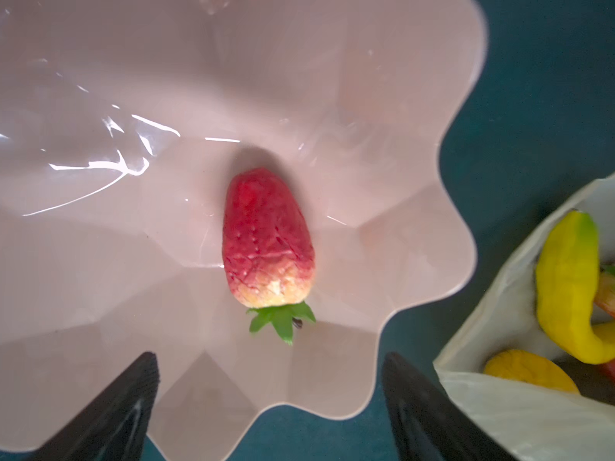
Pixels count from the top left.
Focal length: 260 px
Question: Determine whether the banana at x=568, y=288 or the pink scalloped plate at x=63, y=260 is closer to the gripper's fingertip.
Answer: The pink scalloped plate

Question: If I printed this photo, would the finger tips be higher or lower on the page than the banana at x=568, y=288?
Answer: Lower

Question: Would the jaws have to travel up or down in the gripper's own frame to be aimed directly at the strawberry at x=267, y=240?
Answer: Up

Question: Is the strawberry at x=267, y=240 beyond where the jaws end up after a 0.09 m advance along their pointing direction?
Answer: Nope

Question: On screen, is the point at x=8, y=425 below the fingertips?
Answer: Yep

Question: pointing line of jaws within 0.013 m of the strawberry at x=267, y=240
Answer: Nope

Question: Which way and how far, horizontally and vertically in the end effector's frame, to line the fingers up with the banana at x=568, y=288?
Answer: 0.237 m right, 0.045 m down

